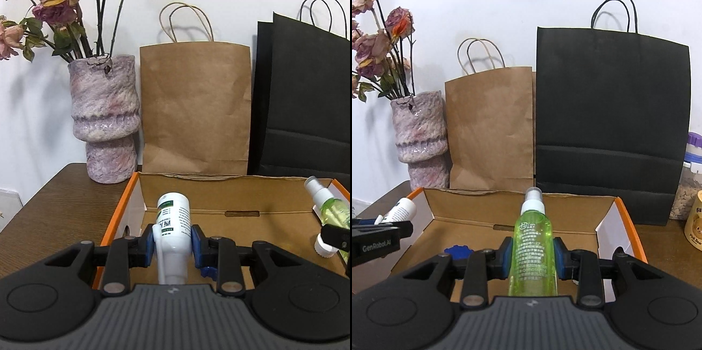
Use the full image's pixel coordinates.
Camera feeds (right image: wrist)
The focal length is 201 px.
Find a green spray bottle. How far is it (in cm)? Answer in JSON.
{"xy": [533, 247], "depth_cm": 11.2}
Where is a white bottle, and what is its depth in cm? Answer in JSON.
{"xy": [401, 211], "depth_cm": 19.1}
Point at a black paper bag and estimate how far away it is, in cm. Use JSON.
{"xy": [611, 120], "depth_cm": 27.1}
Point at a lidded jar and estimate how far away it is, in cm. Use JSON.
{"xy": [697, 172], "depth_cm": 26.0}
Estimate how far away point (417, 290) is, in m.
0.055
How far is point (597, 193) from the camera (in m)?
0.326
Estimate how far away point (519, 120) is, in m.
0.351
